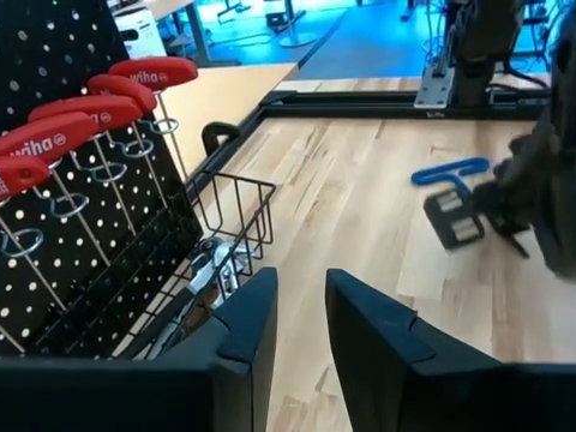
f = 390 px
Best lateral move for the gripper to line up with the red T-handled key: left.
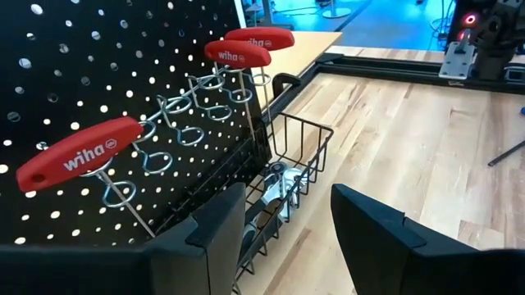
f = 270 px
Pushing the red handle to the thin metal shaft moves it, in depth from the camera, farther
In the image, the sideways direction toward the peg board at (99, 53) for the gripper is left.
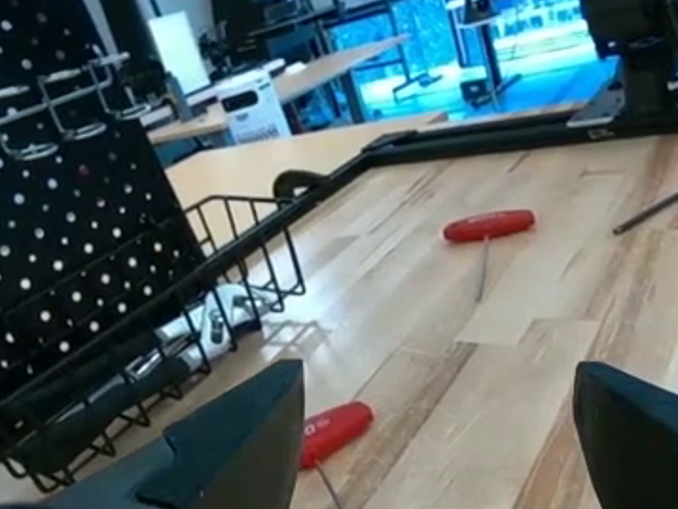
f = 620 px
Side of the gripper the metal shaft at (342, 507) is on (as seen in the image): left
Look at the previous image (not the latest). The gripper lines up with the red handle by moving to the left.
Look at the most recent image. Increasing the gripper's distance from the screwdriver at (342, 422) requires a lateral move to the right.
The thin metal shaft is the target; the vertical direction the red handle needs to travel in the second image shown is down.
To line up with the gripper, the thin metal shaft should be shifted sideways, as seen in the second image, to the right.
